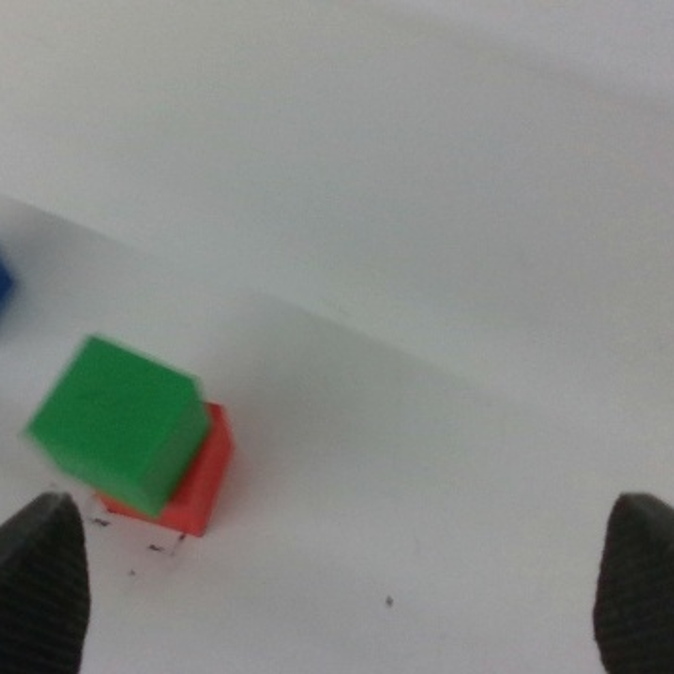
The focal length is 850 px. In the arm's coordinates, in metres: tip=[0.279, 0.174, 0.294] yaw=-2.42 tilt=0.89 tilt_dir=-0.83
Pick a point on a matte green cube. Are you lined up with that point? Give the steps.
Matte green cube: pixel (118, 427)
Spot straight below the gripper: below the picture
Gap right in the picture ~ -0.081 m
Gap up in the picture ~ 0.106 m
Picture right, in the arm's axes = (cos(yaw), sin(yaw)) = (cos(-2.42), sin(-2.42)) = (-0.751, -0.661)
Picture up, in the arm's axes = (-sin(yaw), cos(yaw)) = (0.661, -0.751)
Move = gap right * picture right + gap up * picture up = -0.081 * (-0.751, -0.661) + 0.106 * (0.661, -0.751) = (0.131, -0.026) m
Target = tip + move = (0.279, 0.174) + (0.131, -0.026) = (0.410, 0.148) m
Distance to move = sqrt(0.131**2 + (-0.026)**2) = 0.134 m
Lined up (within 0.02 m)? 0.134 >= 0.02, so no
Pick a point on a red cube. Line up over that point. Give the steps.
Red cube: pixel (186, 515)
Spot straight below the gripper: below the picture
Gap right in the picture ~ -0.063 m
Gap up in the picture ~ 0.095 m
Picture right, in the arm's axes = (cos(yaw), sin(yaw)) = (cos(-2.42), sin(-2.42)) = (-0.751, -0.661)
Picture up, in the arm's axes = (-sin(yaw), cos(yaw)) = (0.661, -0.751)
Move = gap right * picture right + gap up * picture up = -0.063 * (-0.751, -0.661) + 0.095 * (0.661, -0.751) = (0.110, -0.030) m
Target = tip + move = (0.279, 0.174) + (0.110, -0.030) = (0.389, 0.144) m
Distance to move = sqrt(0.110**2 + (-0.030)**2) = 0.114 m
Already lined up (within 0.02 m)? 0.114 >= 0.02, so no
